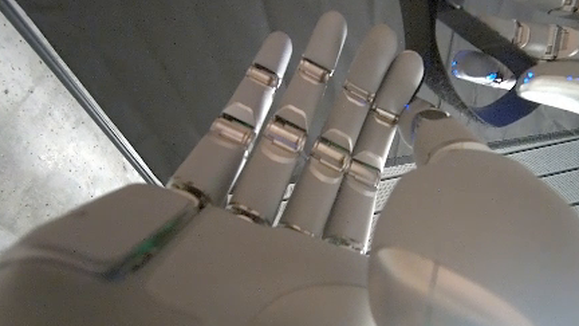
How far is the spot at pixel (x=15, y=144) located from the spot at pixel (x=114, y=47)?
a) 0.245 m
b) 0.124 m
a

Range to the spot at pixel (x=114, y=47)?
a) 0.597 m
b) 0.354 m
a

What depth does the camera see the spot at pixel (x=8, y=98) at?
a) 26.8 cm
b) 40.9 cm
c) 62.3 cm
c

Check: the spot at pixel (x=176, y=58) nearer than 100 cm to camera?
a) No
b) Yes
b

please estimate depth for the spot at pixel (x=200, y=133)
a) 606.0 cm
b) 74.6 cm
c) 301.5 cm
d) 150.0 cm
b

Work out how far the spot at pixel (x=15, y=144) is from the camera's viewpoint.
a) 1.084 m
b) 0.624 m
b

